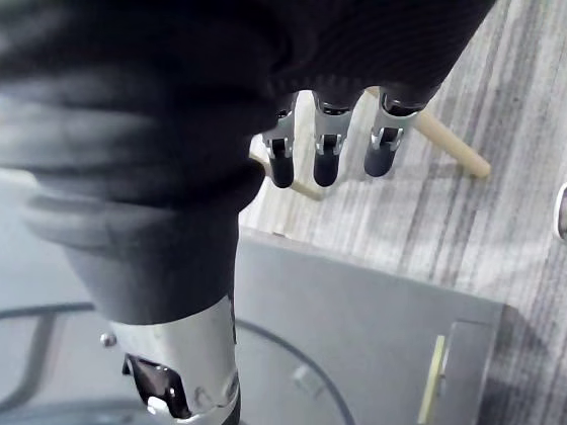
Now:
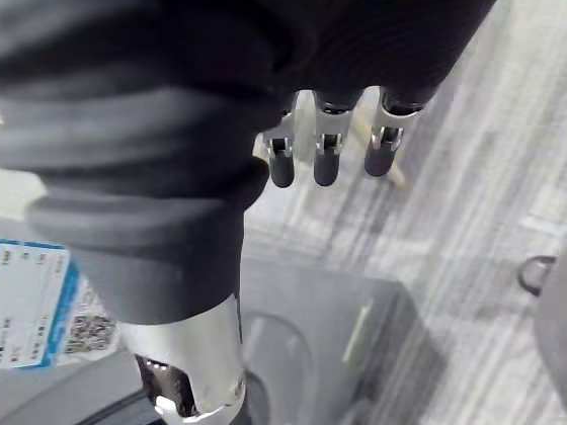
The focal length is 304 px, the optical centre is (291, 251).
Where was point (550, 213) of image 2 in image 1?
out of view
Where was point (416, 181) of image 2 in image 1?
[507, 164]
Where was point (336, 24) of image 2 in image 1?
on the gripper
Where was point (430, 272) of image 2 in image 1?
[558, 285]
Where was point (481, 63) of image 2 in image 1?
[564, 4]
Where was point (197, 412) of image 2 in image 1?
on the gripper
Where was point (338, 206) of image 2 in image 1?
[408, 220]
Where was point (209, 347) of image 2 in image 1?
on the gripper
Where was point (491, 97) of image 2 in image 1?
out of view
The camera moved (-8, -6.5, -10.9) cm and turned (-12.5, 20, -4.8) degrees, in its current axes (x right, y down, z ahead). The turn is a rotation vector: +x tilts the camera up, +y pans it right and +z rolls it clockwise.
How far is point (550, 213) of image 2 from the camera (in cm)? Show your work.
In image 1: out of view, so can't triangulate
Depth ~ 45.7 cm
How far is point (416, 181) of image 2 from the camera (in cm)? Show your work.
In image 1: (507, 164)
Lens distortion: small
Corrected for the turn = (507, 164) rotated by (12.5, -20, 4.8) degrees = (392, 121)
Shift in y = 121 - 181 = -60 px
Pixels from centre = 121 - 251 = -130 px
Depth = (focal length * move down - pixels from centre * move ahead) / shift = (304 * (-6.5) - (-130) * (-10.9)) / (-60) = (-1976 - 1417) / (-60) = -3393 / (-60) = 56.5 cm
